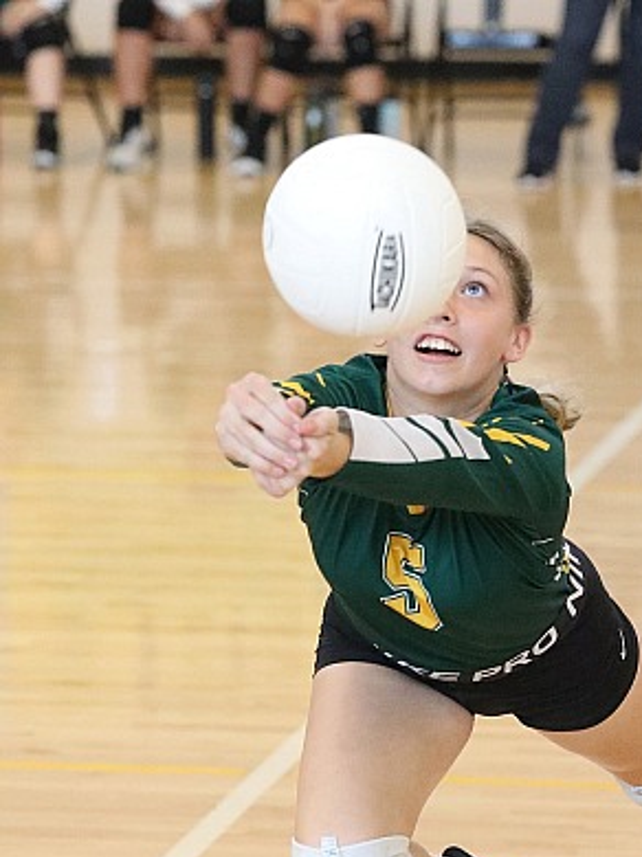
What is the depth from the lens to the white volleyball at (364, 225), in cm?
542.2
